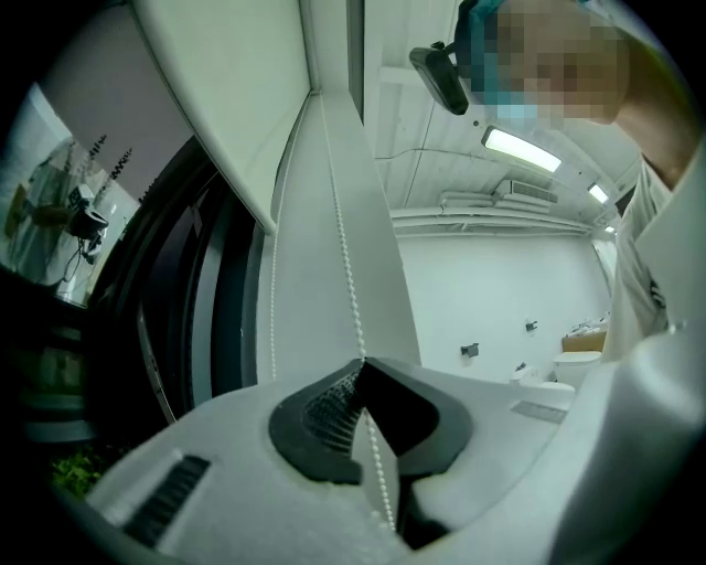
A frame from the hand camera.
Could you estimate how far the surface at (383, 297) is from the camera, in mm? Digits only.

233

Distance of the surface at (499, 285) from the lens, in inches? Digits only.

68.3

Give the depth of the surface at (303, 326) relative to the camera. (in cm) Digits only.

22.5

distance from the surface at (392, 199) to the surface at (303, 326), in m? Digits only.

1.955

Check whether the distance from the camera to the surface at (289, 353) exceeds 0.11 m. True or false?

true

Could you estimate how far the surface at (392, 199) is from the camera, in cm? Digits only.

180.8

